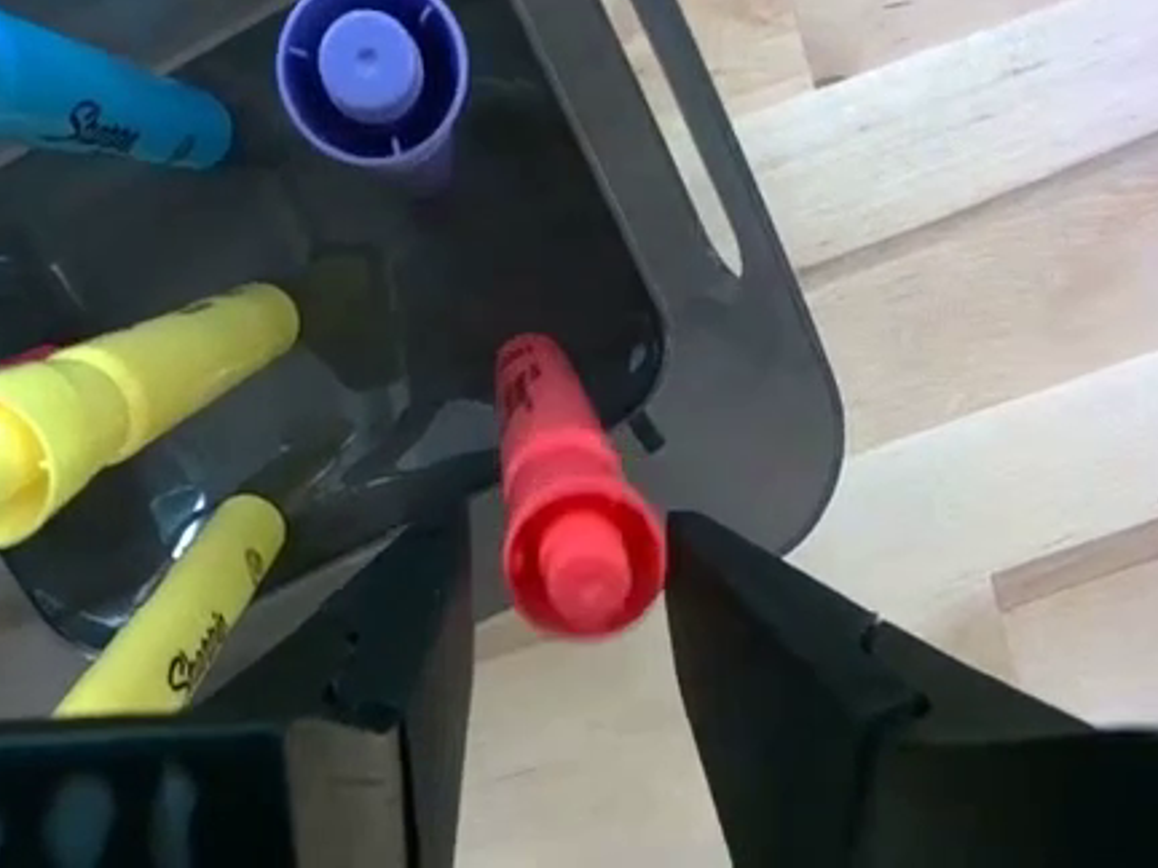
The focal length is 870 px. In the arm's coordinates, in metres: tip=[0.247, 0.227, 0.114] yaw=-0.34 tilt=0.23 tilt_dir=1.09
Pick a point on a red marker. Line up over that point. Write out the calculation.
Red marker: pixel (569, 491)
Going straight down, the gripper lands at: (581, 545)
Error right in the image ≈ -0.003 m
Error up in the image ≈ 0.009 m
Image right, in the arm's axes = (cos(yaw), sin(yaw)) = (cos(-0.34), sin(-0.34)) = (0.943, -0.333)
Image up, in the arm's axes = (-sin(yaw), cos(yaw)) = (0.333, 0.943)
Move = error right * image right + error up * image up = -0.003 * (0.943, -0.333) + 0.009 * (0.333, 0.943) = (0.000, 0.009) m
New position = tip + move = (0.247, 0.227) + (0.000, 0.009) = (0.247, 0.236) m
Distance to move = sqrt(0.000^2 + 0.009^2) = 0.009 m
Lined up to begin with (within 0.02 m)? 0.009 < 0.02, so yes
